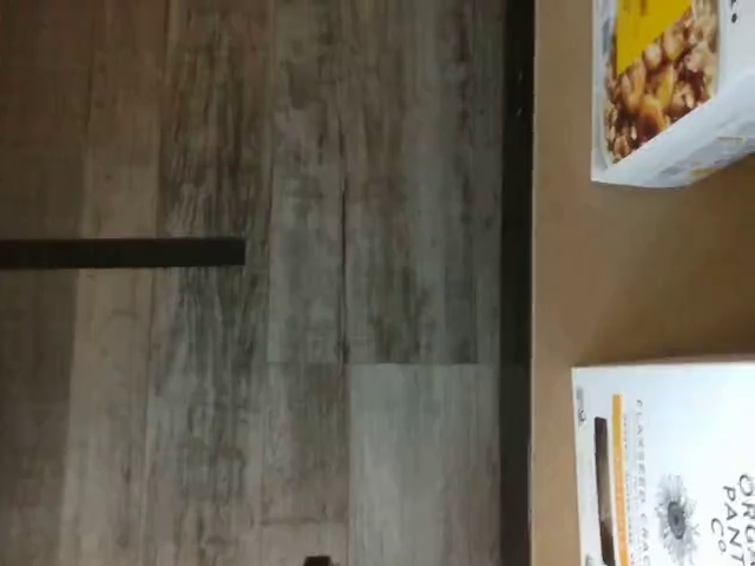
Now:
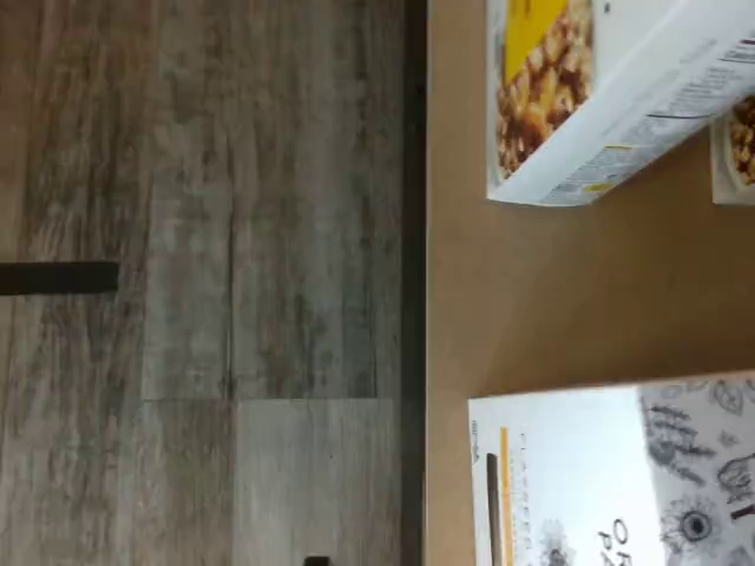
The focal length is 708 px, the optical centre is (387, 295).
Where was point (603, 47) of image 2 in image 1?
[728, 53]
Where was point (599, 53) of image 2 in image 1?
[724, 58]
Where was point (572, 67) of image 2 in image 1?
[694, 67]
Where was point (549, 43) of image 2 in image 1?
[668, 41]
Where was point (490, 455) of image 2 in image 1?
[598, 419]
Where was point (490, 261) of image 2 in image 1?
[593, 239]
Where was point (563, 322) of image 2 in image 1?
[662, 297]
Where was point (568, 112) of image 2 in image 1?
[688, 108]
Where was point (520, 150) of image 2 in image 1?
[633, 137]
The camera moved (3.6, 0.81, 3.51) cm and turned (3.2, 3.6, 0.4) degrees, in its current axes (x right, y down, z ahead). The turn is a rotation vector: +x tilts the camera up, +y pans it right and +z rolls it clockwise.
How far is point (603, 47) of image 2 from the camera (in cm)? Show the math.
Same point in image 1: (728, 53)
Lens distortion: small
With the camera's turn undone = (728, 53) rotated by (-3.2, -3.6, -0.4) degrees = (668, 100)
Parallax in x = 668 - 603 = 65 px
Pixels from centre = 668 - 387 = 281 px
Depth = (focal length · move right - pixels from centre · move ahead) / parallax = (708 · 3.6 - 281 · 3.51) / 65 = (2548.8 - 986.31) / 65 = 1562.49 / 65 = 24.0 cm
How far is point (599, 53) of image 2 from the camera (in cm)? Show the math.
Same point in image 1: (724, 58)
Lens distortion: small
With the camera's turn undone = (724, 58) rotated by (-3.2, -3.6, -0.4) degrees = (664, 105)
Parallax in x = 664 - 599 = 65 px
Pixels from centre = 664 - 387 = 277 px
Depth = (focal length · move right - pixels from centre · move ahead) / parallax = (708 · 3.6 - 277 · 3.51) / 65 = (2548.8 - 972.27) / 65 = 1576.53 / 65 = 24.3 cm
